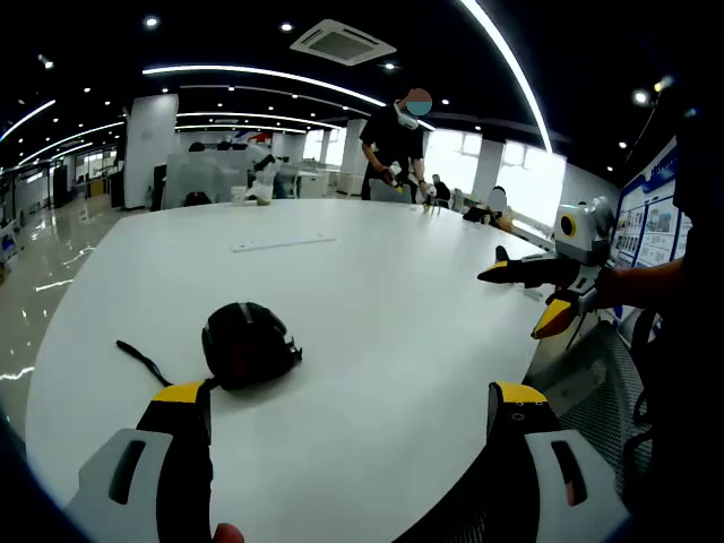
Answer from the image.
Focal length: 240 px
- Say how much deeper the spot at (457, 335) sits than the spot at (430, 436). Measure in cm. Reply in plain English.
- Depth difference is 16.6cm.
- Of the spot at (480, 172) and the spot at (411, 214), which sits deeper in the scene? Reply in plain English.
- That's the spot at (480, 172).
- What's the length of the vector from the spot at (457, 335) to the spot at (411, 214)? Measure in cm. Reply in plain English.
- 108.0cm or so.
- Is the spot at (335, 289) further back in the scene than the spot at (411, 427)? (yes/no)
- yes
- The spot at (433, 317) is how far from the camera? Measure in cm. Reply in plain English.
- It's 41.1cm away.
